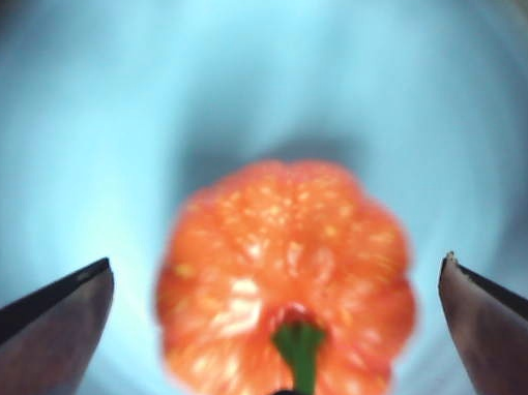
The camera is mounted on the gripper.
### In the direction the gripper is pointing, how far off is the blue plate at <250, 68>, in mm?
roughly 68 millimetres

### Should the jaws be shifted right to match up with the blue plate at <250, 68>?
no

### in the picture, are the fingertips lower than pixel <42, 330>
no

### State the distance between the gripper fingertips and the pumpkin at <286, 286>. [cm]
roughly 0.7 centimetres

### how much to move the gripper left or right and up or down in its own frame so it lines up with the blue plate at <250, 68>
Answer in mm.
left 11 millimetres / up 48 millimetres

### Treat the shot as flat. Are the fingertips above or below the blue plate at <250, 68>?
below

